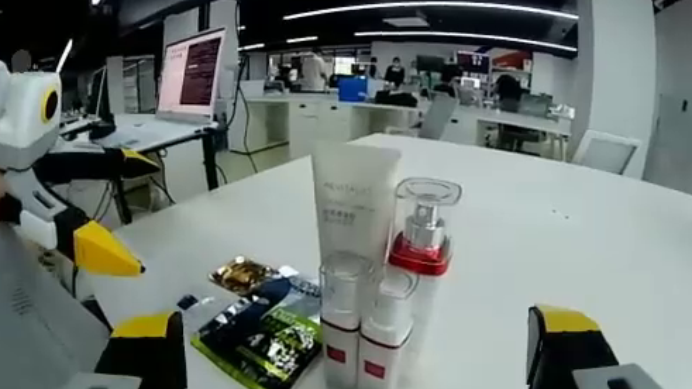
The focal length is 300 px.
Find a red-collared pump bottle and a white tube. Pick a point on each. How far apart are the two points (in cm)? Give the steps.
Red-collared pump bottle: pixel (419, 252), depth ~ 17.2 cm
White tube: pixel (354, 213), depth ~ 18.5 cm
Gap across the image ~ 4.5 cm
Depth gap = 18.5 - 17.2 = 1.3 cm
Distance = sqrt(gap across the image**2 + depth gap**2) = sqrt(4.5**2 + 1.3**2) = 4.7 cm
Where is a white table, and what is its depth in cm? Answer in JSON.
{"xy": [584, 252], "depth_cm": 37.3}
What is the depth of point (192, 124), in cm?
65.1
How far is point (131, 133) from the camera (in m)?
0.61
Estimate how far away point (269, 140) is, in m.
3.80
